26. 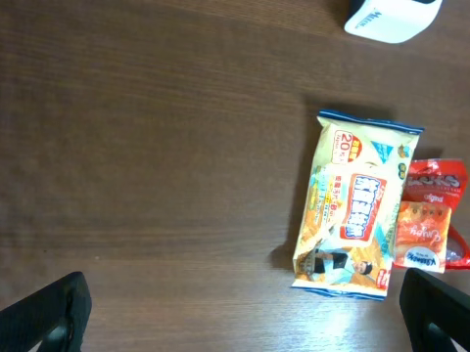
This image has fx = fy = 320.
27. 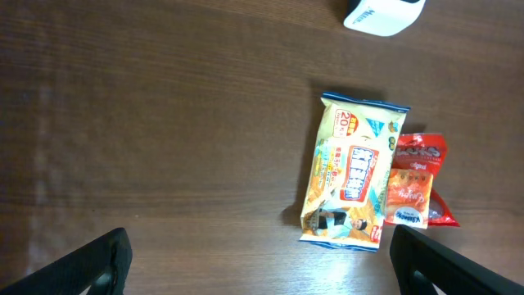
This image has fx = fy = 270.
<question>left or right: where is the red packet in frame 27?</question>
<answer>Right.</answer>
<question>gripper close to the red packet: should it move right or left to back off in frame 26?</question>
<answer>Left.</answer>
